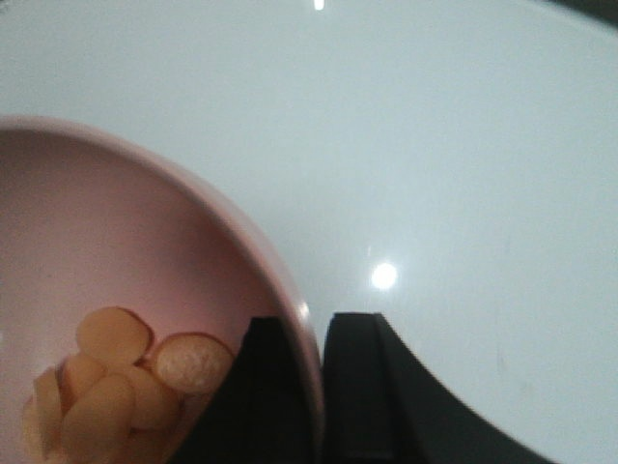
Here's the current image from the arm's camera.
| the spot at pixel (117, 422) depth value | 15.0 centimetres |
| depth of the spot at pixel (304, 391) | 8.9 centimetres |
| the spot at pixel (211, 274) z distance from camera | 15.2 centimetres |
